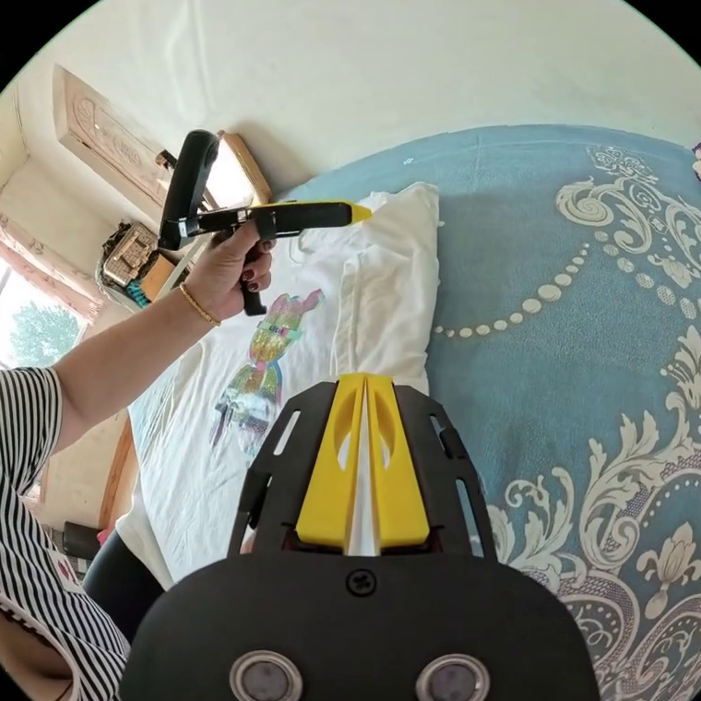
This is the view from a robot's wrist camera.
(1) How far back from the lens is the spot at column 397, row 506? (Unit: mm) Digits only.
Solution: 60
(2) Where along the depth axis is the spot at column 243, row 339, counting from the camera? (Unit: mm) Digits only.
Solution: 463
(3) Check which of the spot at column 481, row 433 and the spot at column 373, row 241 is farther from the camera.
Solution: spot at column 373, row 241
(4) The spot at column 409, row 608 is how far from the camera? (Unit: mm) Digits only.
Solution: 33
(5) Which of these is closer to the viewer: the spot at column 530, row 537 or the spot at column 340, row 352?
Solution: spot at column 530, row 537
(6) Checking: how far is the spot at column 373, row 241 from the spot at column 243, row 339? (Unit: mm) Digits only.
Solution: 286
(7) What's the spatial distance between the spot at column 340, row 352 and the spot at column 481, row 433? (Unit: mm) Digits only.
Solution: 176
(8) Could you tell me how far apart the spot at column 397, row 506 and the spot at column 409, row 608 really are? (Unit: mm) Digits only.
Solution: 28
